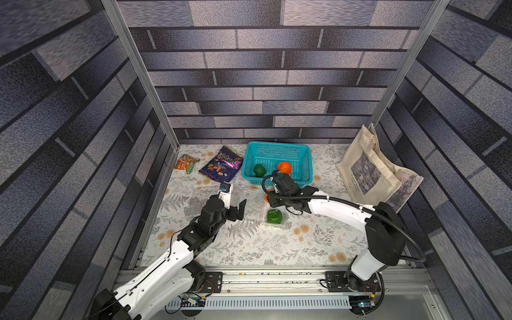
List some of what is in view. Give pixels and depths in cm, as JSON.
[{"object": "small orange green snack bag", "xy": [186, 162], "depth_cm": 109.1}, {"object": "aluminium rail frame", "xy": [289, 293], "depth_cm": 75.1}, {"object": "purple candy bag", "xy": [223, 167], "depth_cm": 105.5}]
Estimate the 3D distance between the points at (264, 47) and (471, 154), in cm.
83.8
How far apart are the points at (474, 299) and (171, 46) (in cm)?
142.7
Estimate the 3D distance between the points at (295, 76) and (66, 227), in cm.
103.0
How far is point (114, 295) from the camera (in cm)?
42.3
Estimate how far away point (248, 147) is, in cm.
108.1
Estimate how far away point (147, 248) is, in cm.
84.4
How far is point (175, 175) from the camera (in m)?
1.09
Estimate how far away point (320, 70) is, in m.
0.93
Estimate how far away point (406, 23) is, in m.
0.77
